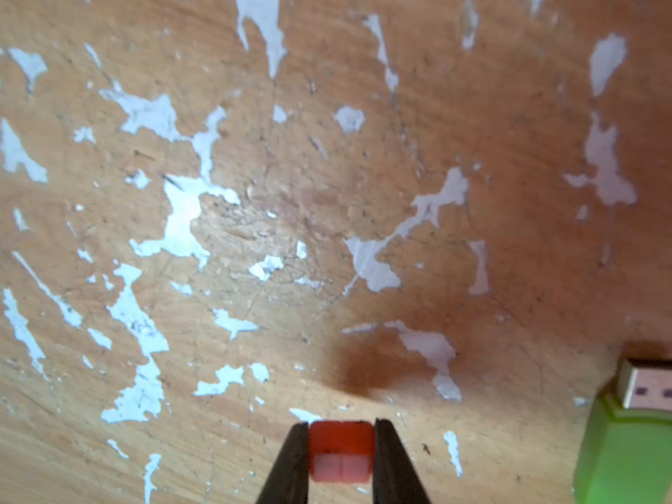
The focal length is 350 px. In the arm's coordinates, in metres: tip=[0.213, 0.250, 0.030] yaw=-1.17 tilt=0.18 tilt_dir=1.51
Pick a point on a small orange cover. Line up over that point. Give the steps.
Small orange cover: at (340, 450)
Going straight down, the gripper lands at: (345, 442)
Offset right in the image ~ -0.001 m
Offset up in the image ~ 0.004 m
Image right, in the arm's axes = (cos(yaw), sin(yaw)) = (cos(-1.17), sin(-1.17)) = (0.390, -0.921)
Image up, in the arm's axes = (-sin(yaw), cos(yaw)) = (0.921, 0.390)
Move = offset right * image right + offset up * image up = -0.001 * (0.390, -0.921) + 0.004 * (0.921, 0.390) = (0.003, 0.002) m
Target = tip + move = (0.213, 0.250) + (0.003, 0.002) = (0.216, 0.252) m
Distance to move = sqrt(0.003**2 + 0.002**2) = 0.004 m
Lined up before moving (within 0.02 m)? 0.004 < 0.02, so yes
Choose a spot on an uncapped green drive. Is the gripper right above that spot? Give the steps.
Uncapped green drive: at (629, 457)
Going straight down, the gripper lands at: (345, 442)
Offset right in the image ~ 0.075 m
Offset up in the image ~ -0.002 m
Image right, in the arm's axes = (cos(yaw), sin(yaw)) = (cos(-1.17), sin(-1.17)) = (0.390, -0.921)
Image up, in the arm's axes = (-sin(yaw), cos(yaw)) = (0.921, 0.390)
Move = offset right * image right + offset up * image up = 0.075 * (0.390, -0.921) + (-0.002) * (0.921, 0.390) = (0.027, -0.070) m
Target = tip + move = (0.213, 0.250) + (0.027, -0.070) = (0.240, 0.180) m
Distance to move = sqrt(0.027**2 + (-0.070)**2) = 0.075 m
Lined up (within 0.02 m)? 0.075 >= 0.02, so no
